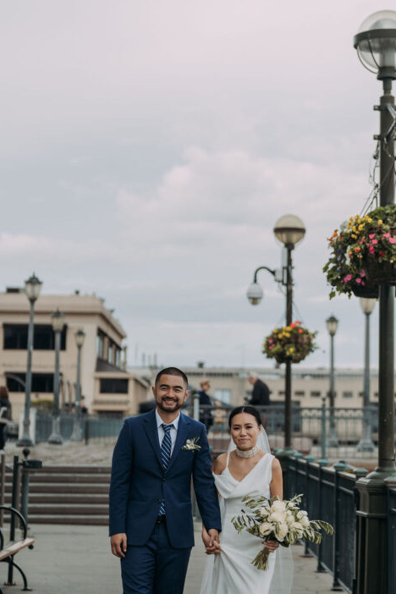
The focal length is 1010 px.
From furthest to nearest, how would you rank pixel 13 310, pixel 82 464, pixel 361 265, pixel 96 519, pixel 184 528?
1. pixel 13 310
2. pixel 82 464
3. pixel 96 519
4. pixel 361 265
5. pixel 184 528

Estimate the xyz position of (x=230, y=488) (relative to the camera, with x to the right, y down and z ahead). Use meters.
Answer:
(0.21, 1.24, 6.53)

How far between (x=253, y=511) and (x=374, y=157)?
372 cm

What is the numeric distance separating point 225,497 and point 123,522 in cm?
76

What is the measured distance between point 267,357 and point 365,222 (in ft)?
41.5

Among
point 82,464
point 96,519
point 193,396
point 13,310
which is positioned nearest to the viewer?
point 96,519

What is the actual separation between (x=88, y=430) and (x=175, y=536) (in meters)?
32.4

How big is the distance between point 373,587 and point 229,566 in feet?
6.80

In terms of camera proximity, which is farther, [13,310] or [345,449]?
[13,310]

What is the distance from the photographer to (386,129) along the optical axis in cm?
869

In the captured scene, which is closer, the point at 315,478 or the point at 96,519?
the point at 315,478

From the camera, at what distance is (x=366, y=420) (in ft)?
95.5

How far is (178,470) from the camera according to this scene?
6218mm

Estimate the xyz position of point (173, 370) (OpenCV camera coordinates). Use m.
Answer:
(-0.16, 0.46, 6.29)

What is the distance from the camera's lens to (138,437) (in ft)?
20.4

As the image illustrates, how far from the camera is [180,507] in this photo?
20.2ft

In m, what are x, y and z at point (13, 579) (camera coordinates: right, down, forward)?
(-2.03, 3.11, 11.12)

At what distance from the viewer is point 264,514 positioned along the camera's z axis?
624 centimetres

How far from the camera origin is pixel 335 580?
37.0ft

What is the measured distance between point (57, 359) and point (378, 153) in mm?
31450

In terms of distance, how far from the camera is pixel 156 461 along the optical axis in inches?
243

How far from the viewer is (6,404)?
2913 cm
